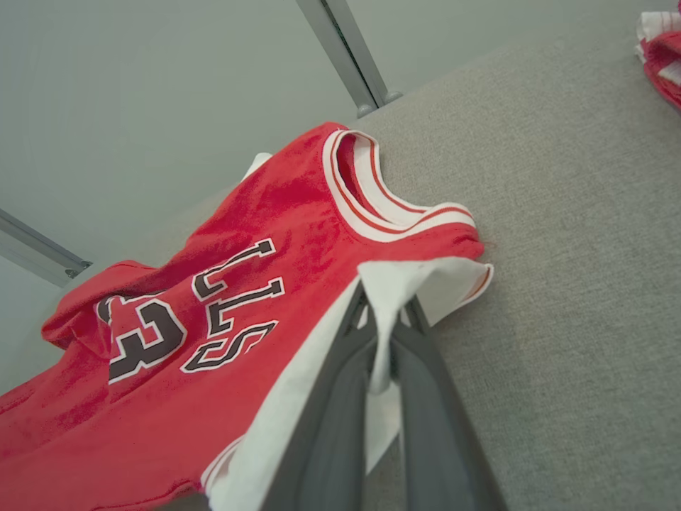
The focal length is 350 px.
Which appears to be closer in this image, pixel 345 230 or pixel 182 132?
pixel 345 230

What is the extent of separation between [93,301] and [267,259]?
160 millimetres

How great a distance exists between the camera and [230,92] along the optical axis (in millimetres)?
734

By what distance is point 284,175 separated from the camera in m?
0.31

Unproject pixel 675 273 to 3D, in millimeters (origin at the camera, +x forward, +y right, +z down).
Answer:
(140, 149, 8)

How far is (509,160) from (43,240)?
4.242ft

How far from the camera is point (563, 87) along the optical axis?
0.25 meters

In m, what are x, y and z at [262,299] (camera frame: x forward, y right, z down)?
(0.258, -0.056, 0.032)

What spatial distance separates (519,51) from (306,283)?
0.992 feet

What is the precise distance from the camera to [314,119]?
30.06 inches

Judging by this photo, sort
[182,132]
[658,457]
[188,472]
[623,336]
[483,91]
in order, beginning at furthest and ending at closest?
[182,132] → [483,91] → [188,472] → [623,336] → [658,457]

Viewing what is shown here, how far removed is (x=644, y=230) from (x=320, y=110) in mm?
693

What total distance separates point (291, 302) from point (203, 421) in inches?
3.41

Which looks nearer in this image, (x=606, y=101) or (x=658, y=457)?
(x=658, y=457)

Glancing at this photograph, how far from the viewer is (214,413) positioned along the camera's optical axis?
20.6 cm

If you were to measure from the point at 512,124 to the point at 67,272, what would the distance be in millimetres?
1254

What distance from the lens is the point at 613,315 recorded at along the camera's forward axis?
14.5 centimetres

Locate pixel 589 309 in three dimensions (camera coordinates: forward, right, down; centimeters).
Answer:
(15.1, 11.5, 2.5)

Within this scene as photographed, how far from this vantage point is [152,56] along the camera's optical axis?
0.69 m

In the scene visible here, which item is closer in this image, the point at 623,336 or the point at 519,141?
the point at 623,336

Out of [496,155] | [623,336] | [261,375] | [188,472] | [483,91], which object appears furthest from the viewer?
[483,91]

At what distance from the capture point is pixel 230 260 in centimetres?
25.8

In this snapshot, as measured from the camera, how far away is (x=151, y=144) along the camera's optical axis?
82.9 cm
